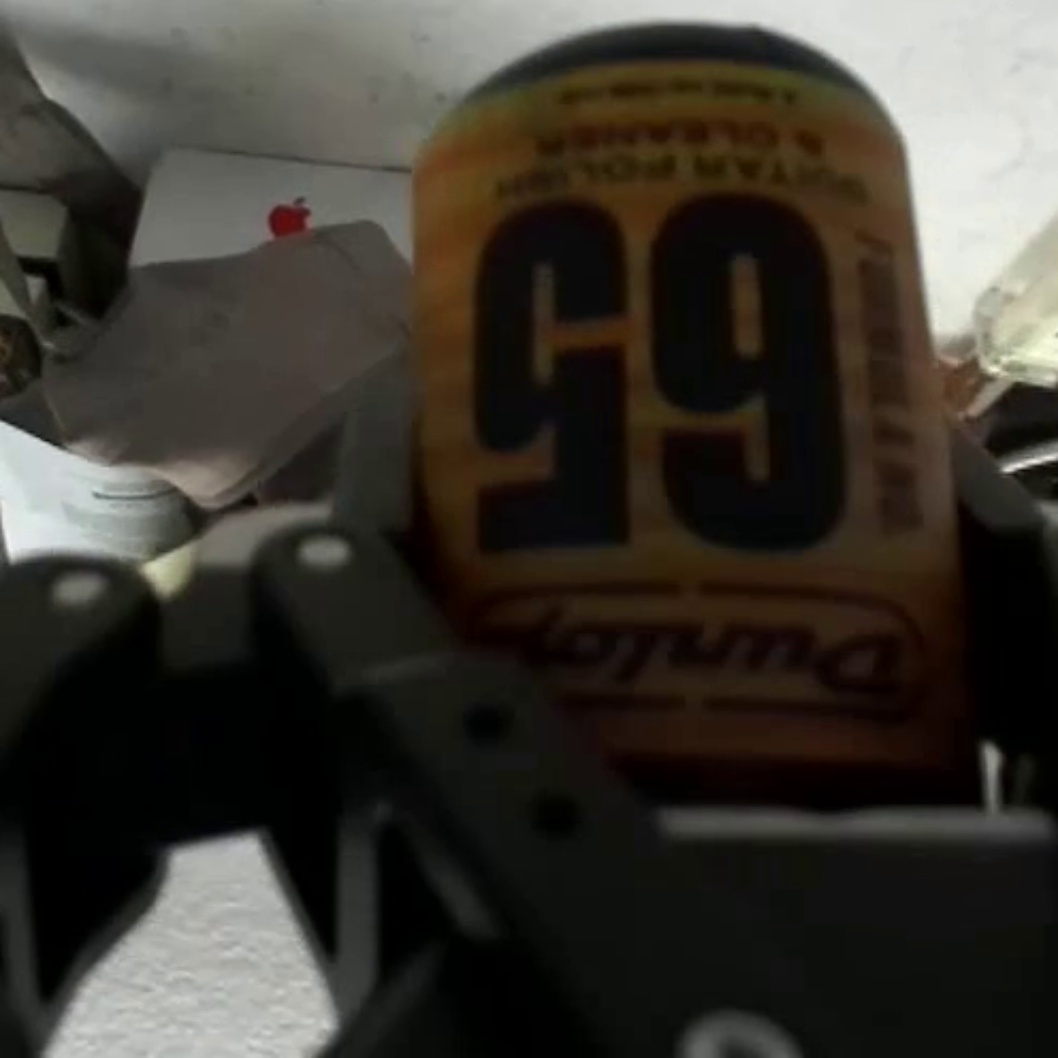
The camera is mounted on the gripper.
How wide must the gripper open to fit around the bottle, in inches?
1.8 in
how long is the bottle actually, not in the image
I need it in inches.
2.6 in
